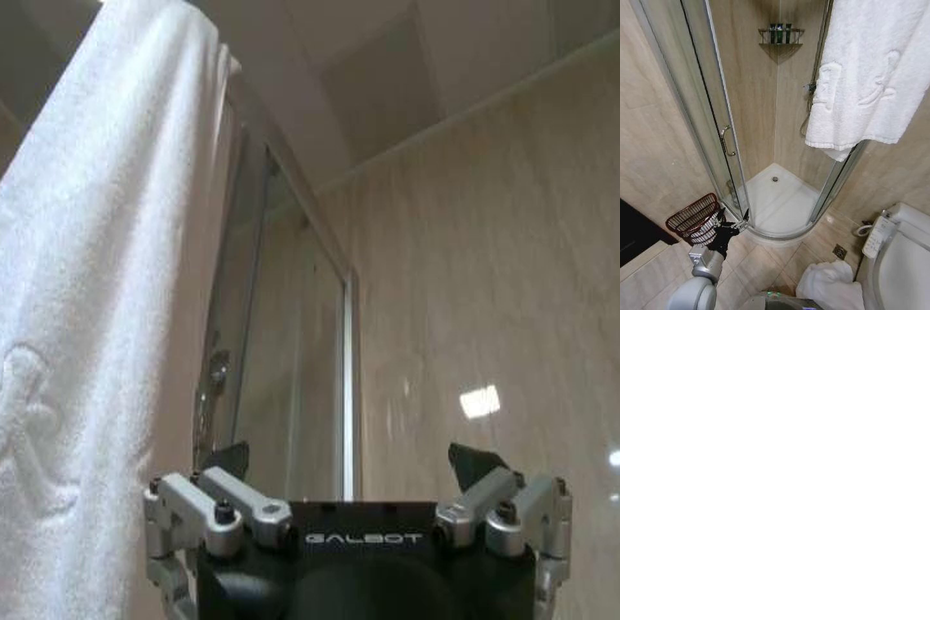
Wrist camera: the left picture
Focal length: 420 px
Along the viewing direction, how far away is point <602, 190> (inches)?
36.0in

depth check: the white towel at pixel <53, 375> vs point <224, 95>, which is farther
point <224, 95>

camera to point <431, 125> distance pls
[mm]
1244mm

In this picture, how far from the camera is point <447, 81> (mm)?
1158mm

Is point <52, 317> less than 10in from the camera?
no

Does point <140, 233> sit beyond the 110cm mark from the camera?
no

